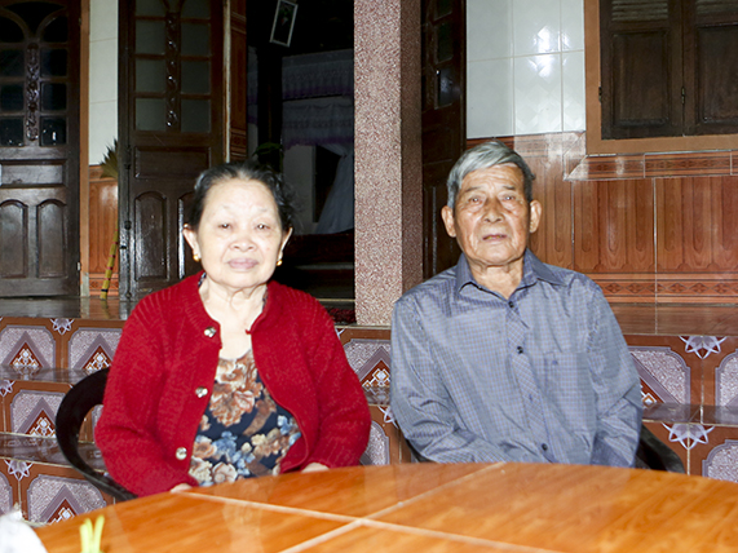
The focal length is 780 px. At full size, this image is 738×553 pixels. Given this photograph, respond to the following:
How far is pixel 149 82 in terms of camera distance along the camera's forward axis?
6064mm

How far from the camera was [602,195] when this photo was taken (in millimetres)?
5312

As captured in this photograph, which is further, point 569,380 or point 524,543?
point 569,380

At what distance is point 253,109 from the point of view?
8994mm

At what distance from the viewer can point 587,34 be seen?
5248mm

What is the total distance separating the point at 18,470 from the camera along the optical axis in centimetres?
310

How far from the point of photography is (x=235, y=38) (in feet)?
21.4

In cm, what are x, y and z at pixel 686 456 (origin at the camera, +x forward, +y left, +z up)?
(257, -106, -60)

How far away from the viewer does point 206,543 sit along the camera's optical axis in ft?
3.05

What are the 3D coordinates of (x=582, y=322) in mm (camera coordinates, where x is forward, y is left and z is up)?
(1783, -491, -106)

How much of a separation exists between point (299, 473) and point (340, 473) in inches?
2.6

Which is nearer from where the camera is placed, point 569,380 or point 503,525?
point 503,525

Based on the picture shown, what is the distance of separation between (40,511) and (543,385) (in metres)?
2.23

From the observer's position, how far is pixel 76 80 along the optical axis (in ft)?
22.7

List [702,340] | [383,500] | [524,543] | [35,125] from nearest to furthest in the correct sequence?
[524,543] < [383,500] < [702,340] < [35,125]

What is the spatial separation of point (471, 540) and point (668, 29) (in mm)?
4975

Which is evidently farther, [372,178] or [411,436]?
[372,178]

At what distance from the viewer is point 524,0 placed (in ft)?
17.7

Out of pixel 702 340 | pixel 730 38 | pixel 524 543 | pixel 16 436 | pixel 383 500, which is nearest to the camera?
pixel 524 543

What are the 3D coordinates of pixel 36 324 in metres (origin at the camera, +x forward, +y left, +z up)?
(4.01, 1.68, -0.25)

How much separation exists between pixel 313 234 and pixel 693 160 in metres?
4.58

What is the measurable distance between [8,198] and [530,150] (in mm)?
4504

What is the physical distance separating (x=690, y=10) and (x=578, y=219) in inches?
59.7
